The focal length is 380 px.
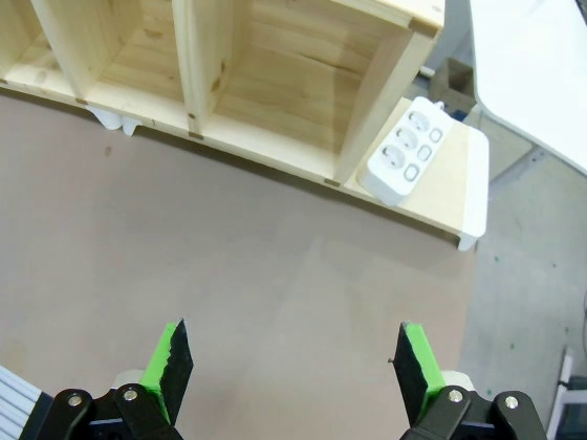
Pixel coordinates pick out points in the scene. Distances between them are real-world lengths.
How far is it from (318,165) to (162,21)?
347 millimetres

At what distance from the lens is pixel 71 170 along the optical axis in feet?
1.65

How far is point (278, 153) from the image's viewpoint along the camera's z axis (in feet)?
1.59

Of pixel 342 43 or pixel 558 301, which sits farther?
pixel 558 301

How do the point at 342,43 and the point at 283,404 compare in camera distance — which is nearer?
the point at 283,404

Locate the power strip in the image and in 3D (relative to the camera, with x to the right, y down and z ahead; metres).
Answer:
(408, 155), at (0.157, -0.088, 0.497)

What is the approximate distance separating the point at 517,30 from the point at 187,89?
3.269ft

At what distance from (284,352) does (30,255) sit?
1.261 ft

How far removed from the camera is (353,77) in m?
0.54

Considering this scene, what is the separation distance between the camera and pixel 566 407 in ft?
4.38

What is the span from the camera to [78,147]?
1.698 feet

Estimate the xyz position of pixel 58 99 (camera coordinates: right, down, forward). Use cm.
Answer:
(-35.7, -18.8, 48.1)

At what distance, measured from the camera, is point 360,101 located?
1.555 ft

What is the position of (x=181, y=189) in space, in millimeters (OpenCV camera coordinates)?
(-158, -44, 521)

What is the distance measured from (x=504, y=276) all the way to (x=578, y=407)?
31.87 inches

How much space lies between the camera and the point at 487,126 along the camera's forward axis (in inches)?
74.68

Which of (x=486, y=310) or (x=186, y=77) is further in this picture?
(x=486, y=310)

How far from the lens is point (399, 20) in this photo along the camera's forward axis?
0.793ft
